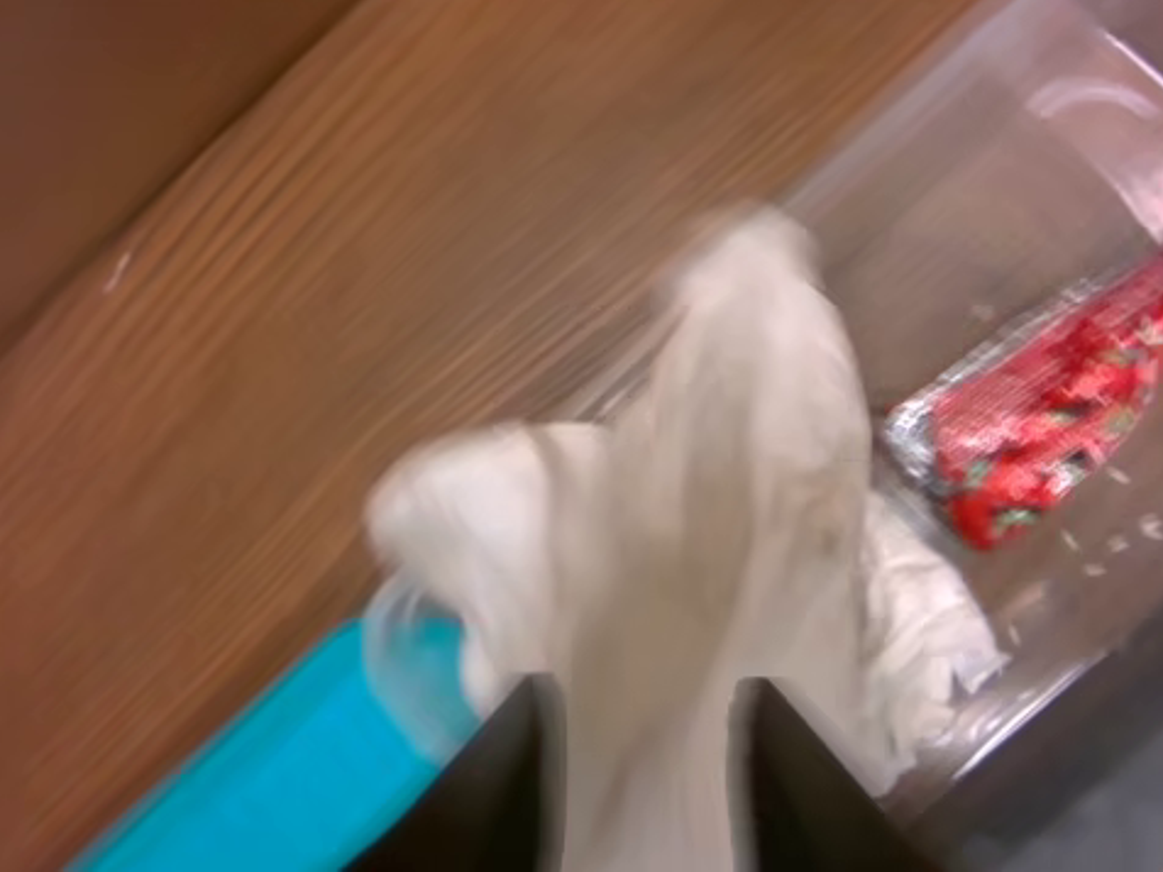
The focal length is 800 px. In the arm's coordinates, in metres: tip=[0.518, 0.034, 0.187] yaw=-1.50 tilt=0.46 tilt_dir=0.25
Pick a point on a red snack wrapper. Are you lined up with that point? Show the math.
Red snack wrapper: at (1017, 423)
Going straight down, the gripper lands at: (690, 538)
Error right in the picture ≈ 0.105 m
Error up in the picture ≈ 0.042 m
Picture right, in the arm's axes = (cos(yaw), sin(yaw)) = (cos(-1.50), sin(-1.50)) = (0.071, -0.997)
Picture up, in the arm's axes = (-sin(yaw), cos(yaw)) = (0.997, 0.071)
Move = error right × picture right + error up × picture up = 0.105 × (0.071, -0.997) + 0.042 × (0.997, 0.071) = (0.049, -0.102) m
Target = tip + move = (0.518, 0.034) + (0.049, -0.102) = (0.567, -0.068) m
Length of the move = √(0.049² + (-0.102)²) = 0.113 m
Lined up (within 0.02 m)? 0.113 ≥ 0.02, so no
